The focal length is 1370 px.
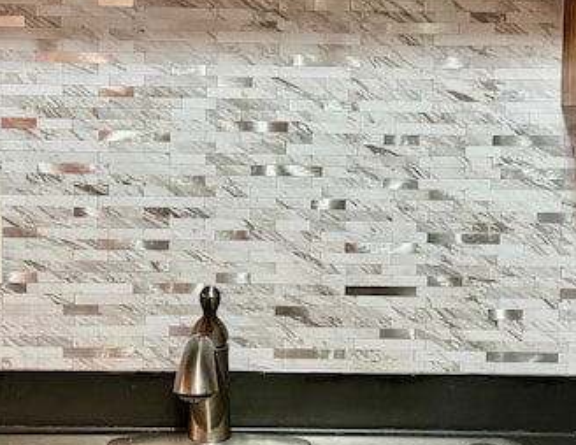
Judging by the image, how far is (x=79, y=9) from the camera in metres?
1.72

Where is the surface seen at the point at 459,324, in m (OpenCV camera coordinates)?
(0.22, 0.13, 1.77)

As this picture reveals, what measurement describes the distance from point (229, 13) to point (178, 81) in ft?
0.35

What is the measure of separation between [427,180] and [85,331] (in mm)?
477

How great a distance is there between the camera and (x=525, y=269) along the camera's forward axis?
5.81 feet

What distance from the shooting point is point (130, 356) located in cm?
175

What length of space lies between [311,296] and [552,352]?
0.32 metres

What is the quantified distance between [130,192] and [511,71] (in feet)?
1.65

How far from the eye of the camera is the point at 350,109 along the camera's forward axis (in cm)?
175

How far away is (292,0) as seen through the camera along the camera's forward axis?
5.69 feet

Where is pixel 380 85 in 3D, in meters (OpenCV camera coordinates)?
(0.11, -0.17, 1.75)

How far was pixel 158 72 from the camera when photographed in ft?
5.67

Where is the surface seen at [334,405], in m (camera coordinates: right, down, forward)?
(0.06, 0.23, 1.76)

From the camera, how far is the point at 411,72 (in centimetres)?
175

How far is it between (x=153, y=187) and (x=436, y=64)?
0.39 metres

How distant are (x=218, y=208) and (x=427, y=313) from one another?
0.30 meters

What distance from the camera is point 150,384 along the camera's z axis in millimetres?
1746

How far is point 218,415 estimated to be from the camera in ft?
5.51
